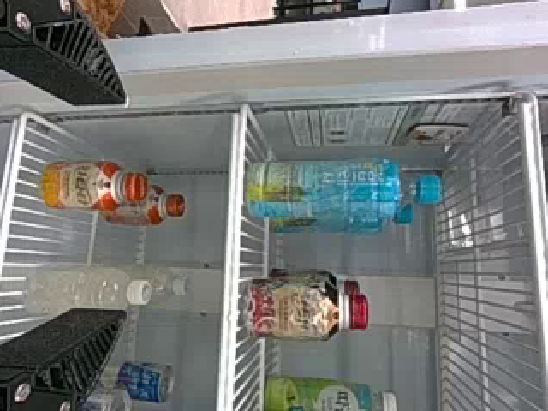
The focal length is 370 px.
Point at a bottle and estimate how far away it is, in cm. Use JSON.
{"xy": [83, 184], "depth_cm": 46.5}
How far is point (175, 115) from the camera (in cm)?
47.0
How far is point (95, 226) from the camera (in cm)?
60.9
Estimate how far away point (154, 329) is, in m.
0.73
